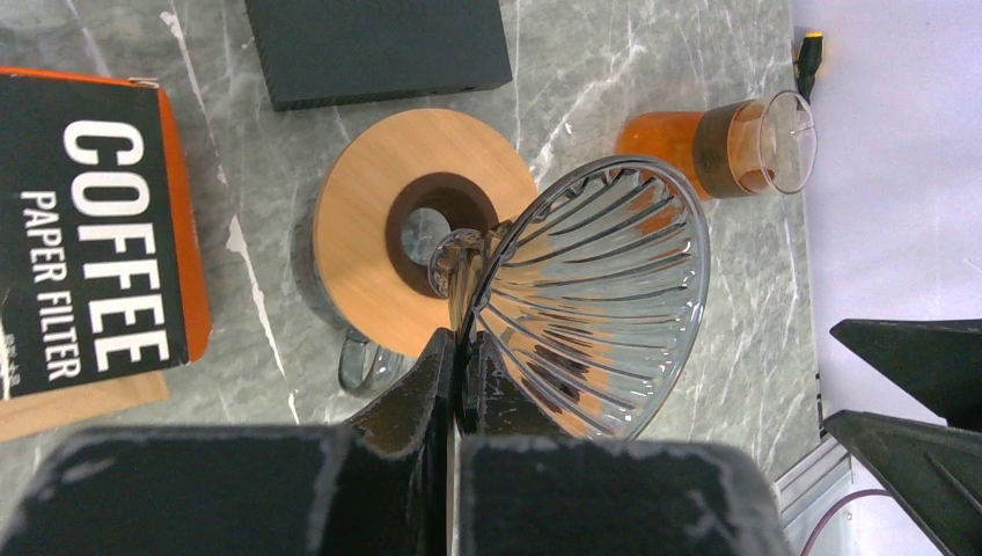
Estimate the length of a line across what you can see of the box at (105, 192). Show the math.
Actual span: about 13.0 cm
Edge pixels: (105, 79), (105, 379)
Span in the image = 379 - 79 = 300 px
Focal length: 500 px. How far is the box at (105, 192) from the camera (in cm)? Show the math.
Distance from the camera = focal length * actual span / span in the image = 500 * 13.0 / 300 = 21.7 cm
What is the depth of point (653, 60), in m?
0.451
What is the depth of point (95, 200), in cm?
21.5
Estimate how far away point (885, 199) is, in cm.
56.9
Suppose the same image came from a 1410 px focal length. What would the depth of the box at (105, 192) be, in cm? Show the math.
Distance from the camera = focal length * actual span / span in the image = 1410 * 13.0 / 300 = 61.1 cm
